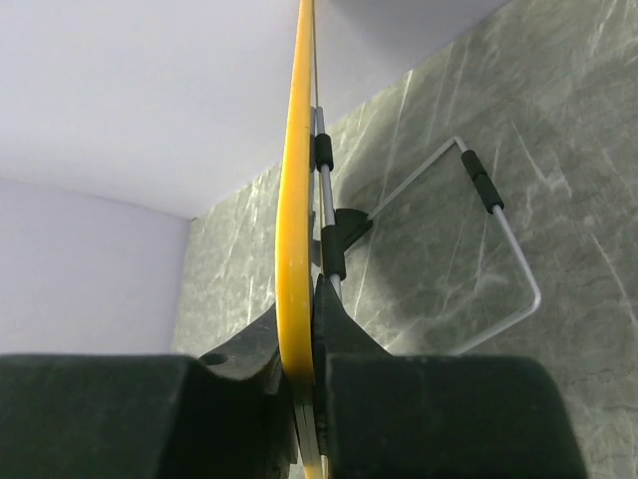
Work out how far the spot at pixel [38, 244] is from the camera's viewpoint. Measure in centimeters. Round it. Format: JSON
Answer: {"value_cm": 85}
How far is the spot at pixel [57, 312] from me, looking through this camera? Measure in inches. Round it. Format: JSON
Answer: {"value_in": 33}
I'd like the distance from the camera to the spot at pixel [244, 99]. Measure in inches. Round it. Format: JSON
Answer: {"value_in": 17}
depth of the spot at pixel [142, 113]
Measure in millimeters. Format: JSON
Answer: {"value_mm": 483}
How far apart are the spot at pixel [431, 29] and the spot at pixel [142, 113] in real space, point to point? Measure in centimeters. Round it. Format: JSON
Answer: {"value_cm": 36}
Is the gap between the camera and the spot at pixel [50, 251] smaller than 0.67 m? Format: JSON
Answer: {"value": false}
